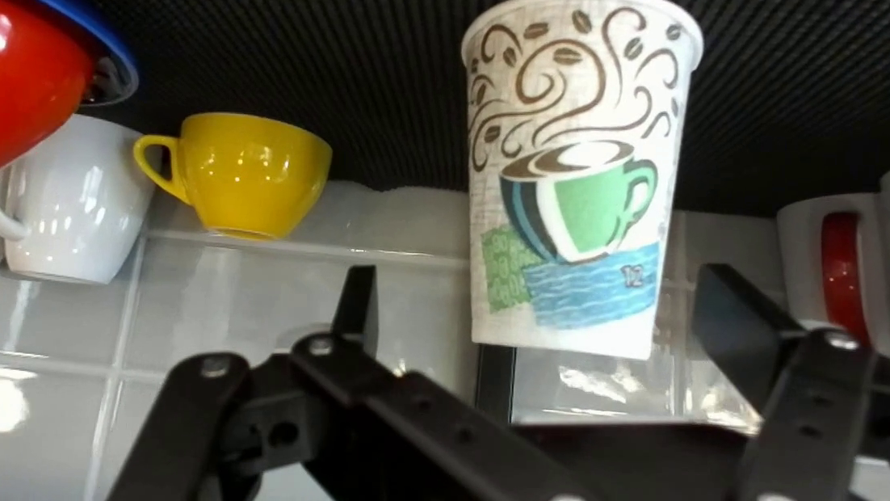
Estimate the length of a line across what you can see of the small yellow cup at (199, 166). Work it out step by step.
Real span ≈ 11.4 cm
Edge pixels: (133, 152), (321, 192)
Span in the image = √((321 - 133)² + (192 - 152)²) = 192 px
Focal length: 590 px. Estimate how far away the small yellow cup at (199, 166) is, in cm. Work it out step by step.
Distance from the camera = focal length × real span / span in the image = 590 × 11.4 / 192 = 35.0 cm
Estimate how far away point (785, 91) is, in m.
0.240
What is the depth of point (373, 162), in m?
0.390
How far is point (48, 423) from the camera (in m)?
0.428
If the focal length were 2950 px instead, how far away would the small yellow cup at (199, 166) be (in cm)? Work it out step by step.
Distance from the camera = focal length × real span / span in the image = 2950 × 11.4 / 192 = 175.2 cm
